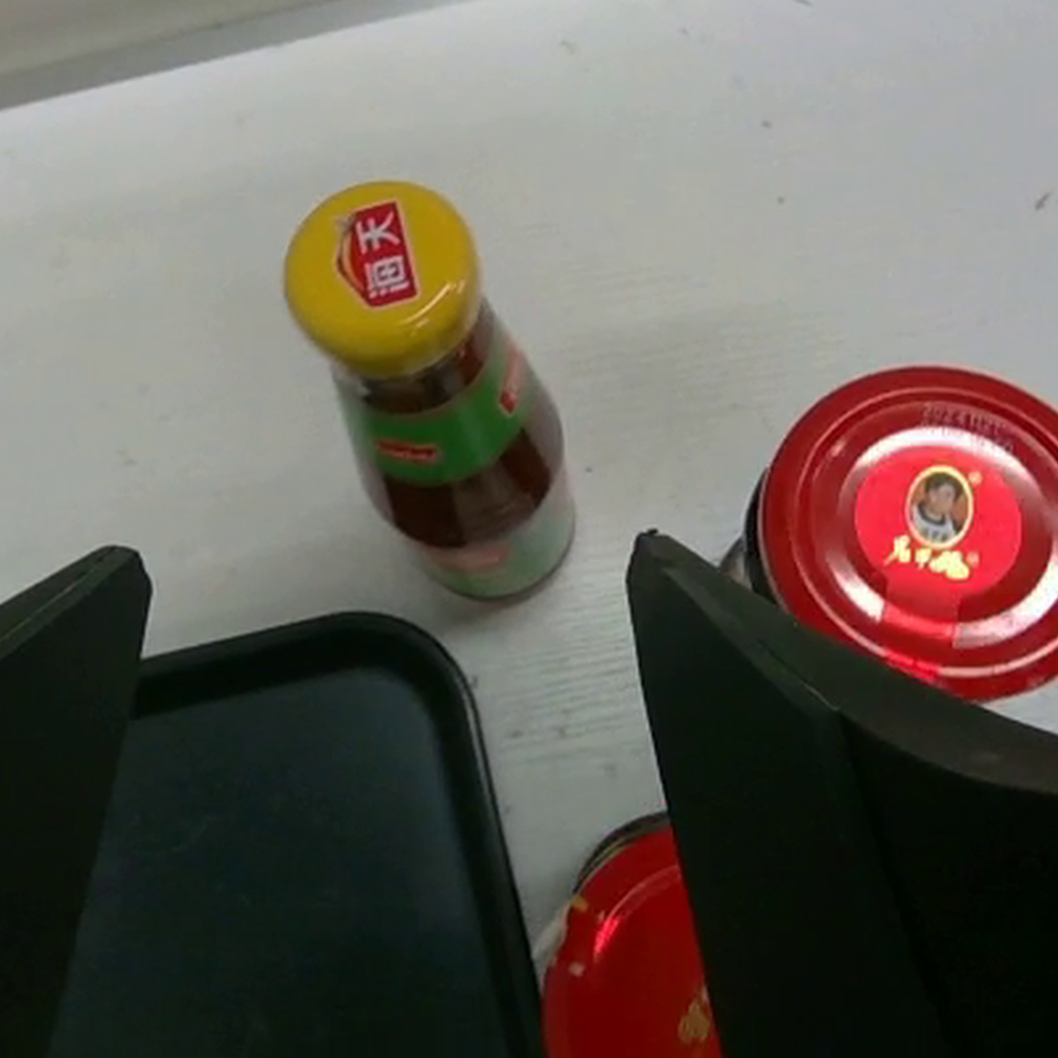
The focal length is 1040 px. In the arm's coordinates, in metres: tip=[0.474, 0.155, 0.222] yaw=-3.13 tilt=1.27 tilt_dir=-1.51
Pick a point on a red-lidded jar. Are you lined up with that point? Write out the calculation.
Red-lidded jar: at (937, 529)
Spot straight below the gripper: (525, 727)
Error right in the image ≈ 0.093 m
Error up in the image ≈ 0.018 m
Image right, in the arm's axes = (cos(yaw), sin(yaw)) = (cos(-3.13), sin(-3.13)) = (-1.000, -0.012)
Image up, in the arm's axes = (-sin(yaw), cos(yaw)) = (0.012, -1.000)
Move = error right × image right + error up × image up = 0.093 × (-1.000, -0.012) + 0.018 × (0.012, -1.000) = (-0.093, -0.019) m
New position = tip + move = (0.474, 0.155) + (-0.093, -0.019) = (0.381, 0.136) m
Distance to move = √((-0.093)² + (-0.019)²) = 0.095 m
Lined up (within 0.02 m)? 0.095 ≥ 0.02, so no
